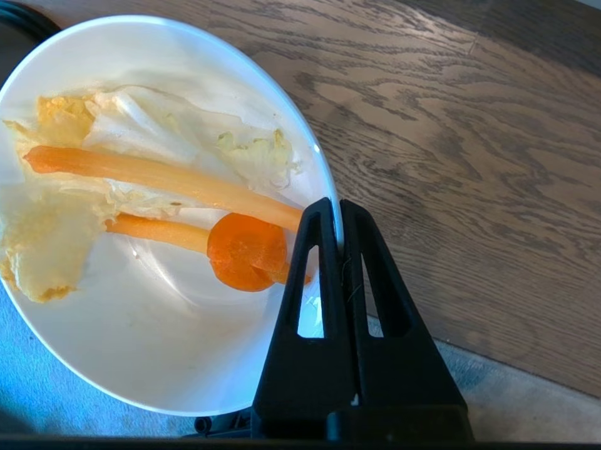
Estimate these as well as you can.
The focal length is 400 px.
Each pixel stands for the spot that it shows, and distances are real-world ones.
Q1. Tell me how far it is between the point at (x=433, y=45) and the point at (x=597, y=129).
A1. approx. 223mm

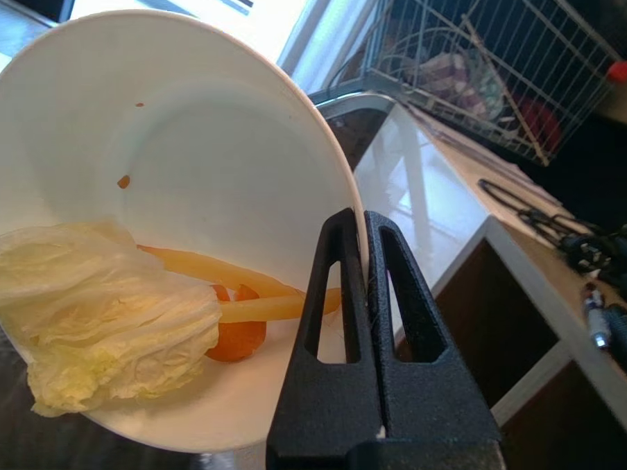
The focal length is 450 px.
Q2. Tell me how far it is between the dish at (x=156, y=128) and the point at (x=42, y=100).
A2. approx. 39mm

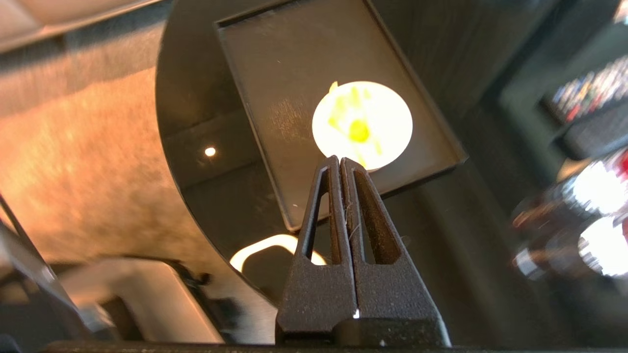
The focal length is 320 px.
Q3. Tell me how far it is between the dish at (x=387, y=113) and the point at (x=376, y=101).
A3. approx. 22mm

